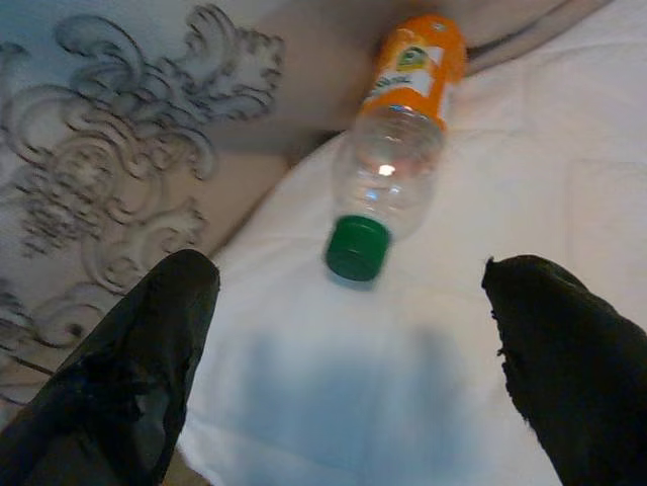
Prompt: Tell me the distance from the camera to pixel (487, 466). Round it.
Response: Approximately 17 centimeters

Prompt: Estimate the distance from the camera to pixel (513, 129). Round it.
Response: Approximately 25 centimeters

Prompt: How far away does pixel (158, 317) sit from the point where this was shot? Round it.
Response: Approximately 7 centimeters

Prompt: From the camera's point of view, is pixel (330, 14) or pixel (73, 244) farther away?
Response: Pixel (330, 14)

Prompt: How do pixel (621, 363) and pixel (421, 440) compare, which is closer to the camera?
Response: Pixel (621, 363)

